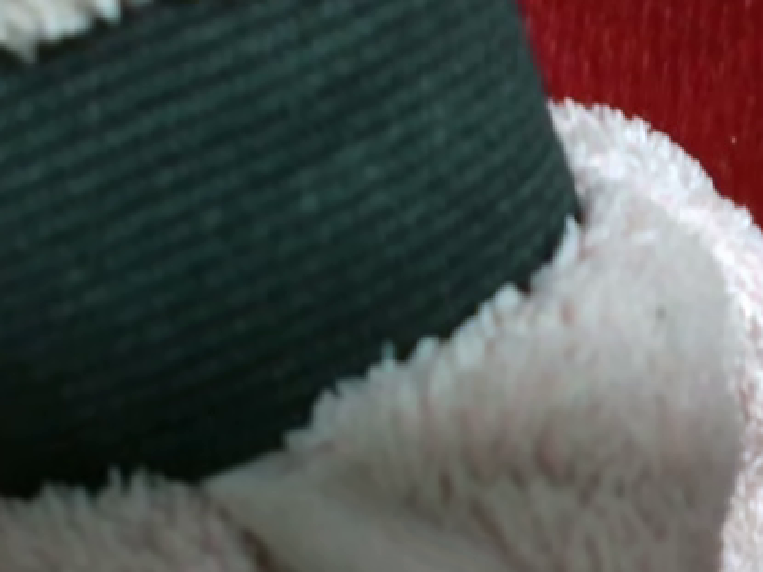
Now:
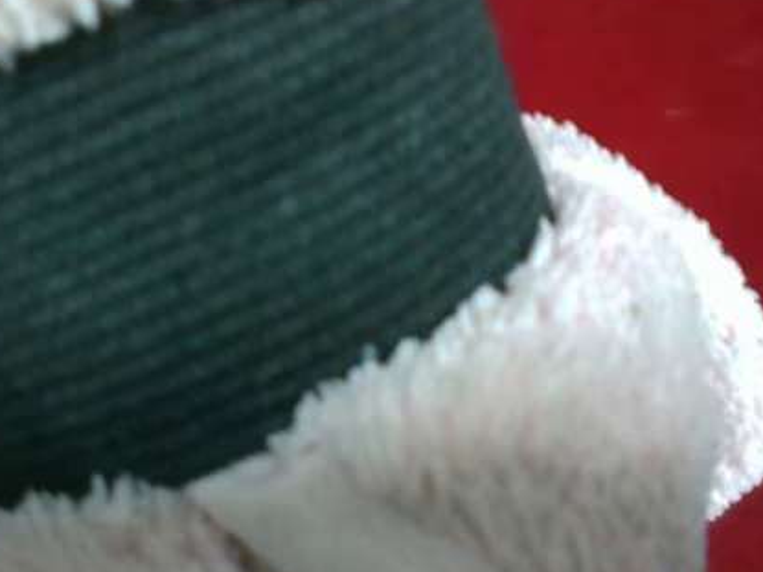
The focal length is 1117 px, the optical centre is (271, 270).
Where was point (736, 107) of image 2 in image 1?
out of view
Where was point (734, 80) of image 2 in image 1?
out of view
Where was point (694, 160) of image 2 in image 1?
out of view
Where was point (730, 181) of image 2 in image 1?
out of view
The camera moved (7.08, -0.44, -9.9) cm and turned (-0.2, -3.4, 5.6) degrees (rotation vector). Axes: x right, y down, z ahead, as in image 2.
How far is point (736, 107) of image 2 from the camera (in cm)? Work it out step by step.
Same point in image 1: out of view, so can't triangulate
Depth: about 25.3 cm
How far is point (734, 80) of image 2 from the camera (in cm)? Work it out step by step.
Same point in image 1: out of view, so can't triangulate
Depth: about 25.2 cm
